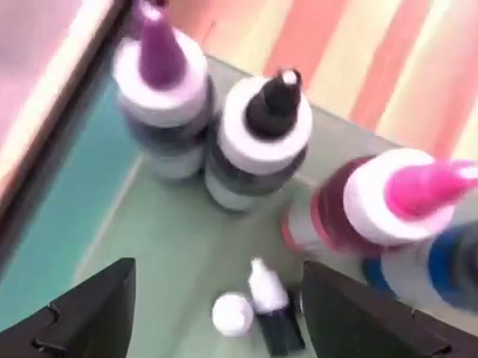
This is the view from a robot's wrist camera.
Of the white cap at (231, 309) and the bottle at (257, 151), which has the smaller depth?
The bottle.

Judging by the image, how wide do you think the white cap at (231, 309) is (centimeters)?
2 cm.

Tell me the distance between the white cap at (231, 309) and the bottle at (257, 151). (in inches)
3 in.

